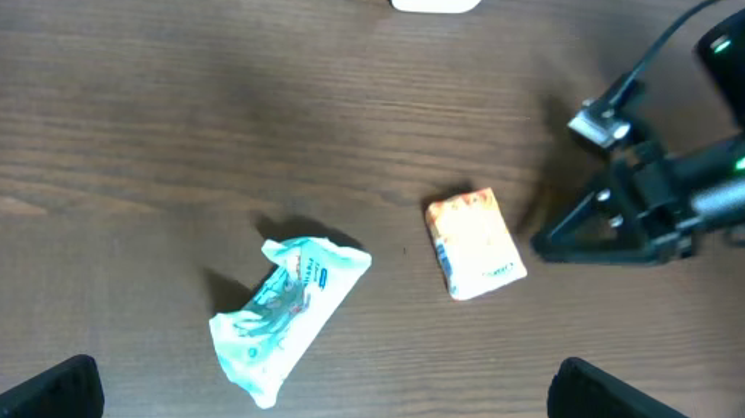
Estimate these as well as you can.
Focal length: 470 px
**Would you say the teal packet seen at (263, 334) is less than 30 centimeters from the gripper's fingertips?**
Yes

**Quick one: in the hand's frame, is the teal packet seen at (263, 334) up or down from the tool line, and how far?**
12.4 centimeters down

